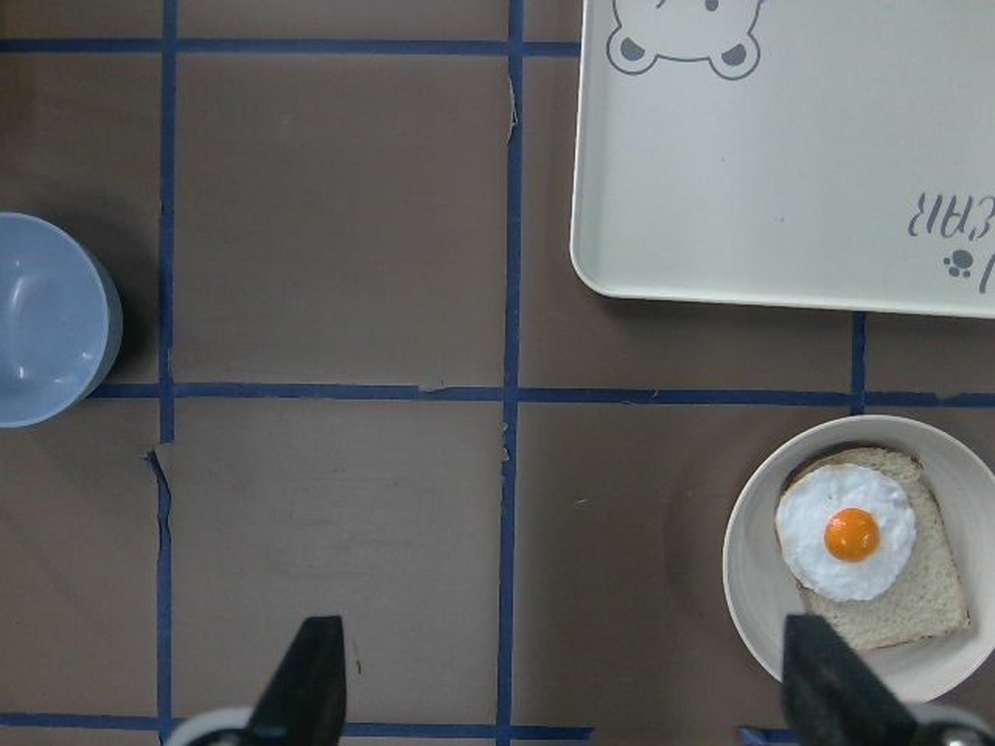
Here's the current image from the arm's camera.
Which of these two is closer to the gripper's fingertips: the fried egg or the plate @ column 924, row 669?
The fried egg.
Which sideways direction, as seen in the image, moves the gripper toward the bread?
Right.
